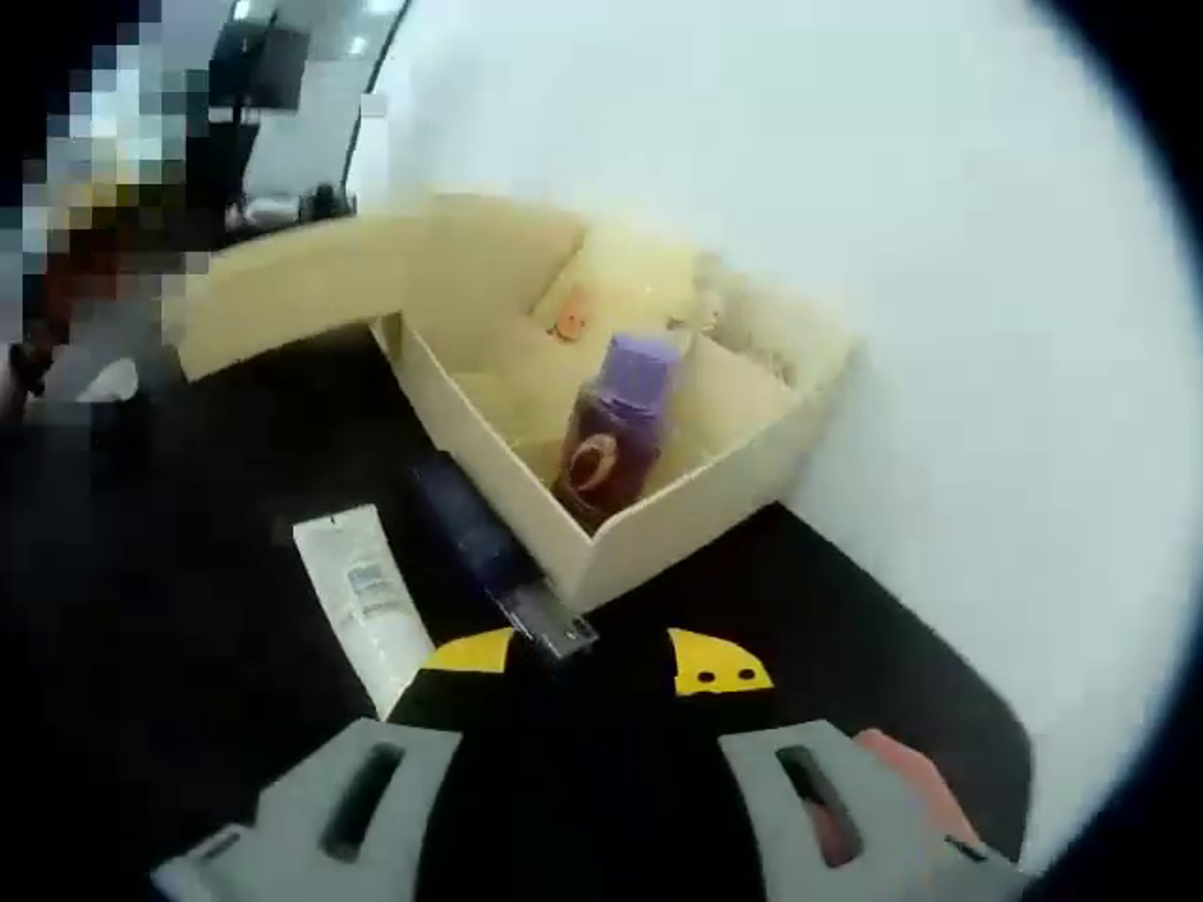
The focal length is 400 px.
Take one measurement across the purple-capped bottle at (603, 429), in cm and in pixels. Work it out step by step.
Actual size: about 3.7 cm
Edges: (570, 421), (661, 445)
Apparent size = sqrt((661 - 570)^2 + (445 - 421)^2) = 94 px
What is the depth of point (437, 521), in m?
0.151
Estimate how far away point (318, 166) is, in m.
1.511
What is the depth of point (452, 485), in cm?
16.5
